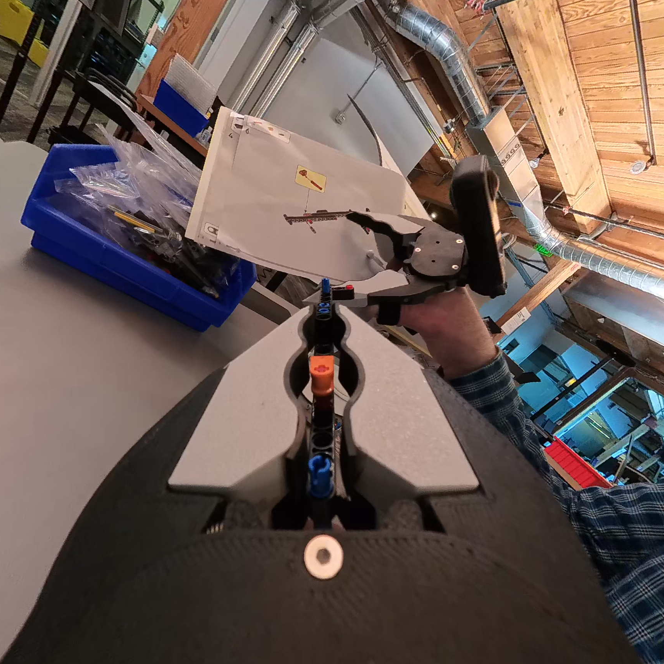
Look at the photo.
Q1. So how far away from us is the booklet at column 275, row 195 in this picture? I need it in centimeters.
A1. 38.1 centimeters.

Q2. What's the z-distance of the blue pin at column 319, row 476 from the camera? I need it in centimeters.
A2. 9.4 centimeters.

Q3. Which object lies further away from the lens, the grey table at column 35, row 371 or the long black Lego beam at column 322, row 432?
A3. The grey table.

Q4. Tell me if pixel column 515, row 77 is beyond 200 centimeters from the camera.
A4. Yes.

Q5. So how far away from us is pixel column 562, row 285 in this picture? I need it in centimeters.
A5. 493.5 centimeters.

